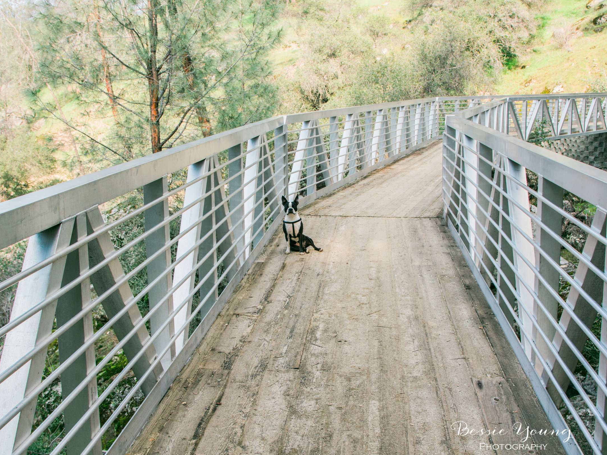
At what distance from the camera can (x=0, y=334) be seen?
114cm

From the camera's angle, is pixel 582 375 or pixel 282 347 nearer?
pixel 282 347

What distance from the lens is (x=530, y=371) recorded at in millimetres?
2302

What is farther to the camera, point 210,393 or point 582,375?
point 582,375

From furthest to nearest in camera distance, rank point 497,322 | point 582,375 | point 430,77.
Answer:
point 430,77 → point 582,375 → point 497,322

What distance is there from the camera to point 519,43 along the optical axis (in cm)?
3060

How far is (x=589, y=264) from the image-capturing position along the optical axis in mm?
1522

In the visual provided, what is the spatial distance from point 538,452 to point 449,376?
0.55 meters

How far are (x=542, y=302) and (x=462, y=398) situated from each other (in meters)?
0.56

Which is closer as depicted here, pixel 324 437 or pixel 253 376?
pixel 324 437

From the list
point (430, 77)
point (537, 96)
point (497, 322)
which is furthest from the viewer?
point (430, 77)

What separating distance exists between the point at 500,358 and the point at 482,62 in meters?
24.0

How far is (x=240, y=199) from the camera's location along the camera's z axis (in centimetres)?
377

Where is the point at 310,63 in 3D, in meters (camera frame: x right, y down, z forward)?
(0.36, -8.19, 24.07)

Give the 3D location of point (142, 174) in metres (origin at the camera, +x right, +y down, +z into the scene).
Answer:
(-0.67, -0.22, 2.03)

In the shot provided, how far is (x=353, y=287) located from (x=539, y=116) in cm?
1474

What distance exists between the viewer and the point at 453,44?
22.5 meters

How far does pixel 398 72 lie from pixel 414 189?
15156mm

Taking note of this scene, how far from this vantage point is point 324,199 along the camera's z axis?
6399 millimetres

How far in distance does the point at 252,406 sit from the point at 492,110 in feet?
25.7

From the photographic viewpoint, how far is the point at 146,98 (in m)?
9.54

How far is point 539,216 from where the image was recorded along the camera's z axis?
2.16 m

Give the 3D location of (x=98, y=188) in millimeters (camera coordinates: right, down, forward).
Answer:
(-710, -137, 1685)
